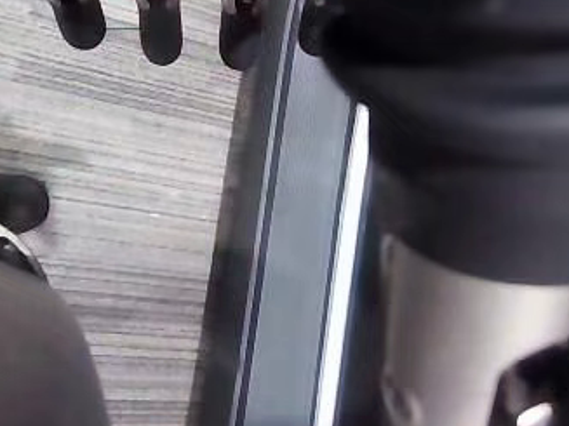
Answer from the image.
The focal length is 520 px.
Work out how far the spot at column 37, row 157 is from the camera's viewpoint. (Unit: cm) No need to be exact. 56 centimetres
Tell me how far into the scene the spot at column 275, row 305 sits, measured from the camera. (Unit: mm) 539 millimetres
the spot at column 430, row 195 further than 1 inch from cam yes
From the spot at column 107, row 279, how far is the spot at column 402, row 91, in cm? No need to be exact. 58 centimetres
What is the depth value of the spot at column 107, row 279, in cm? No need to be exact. 60 centimetres
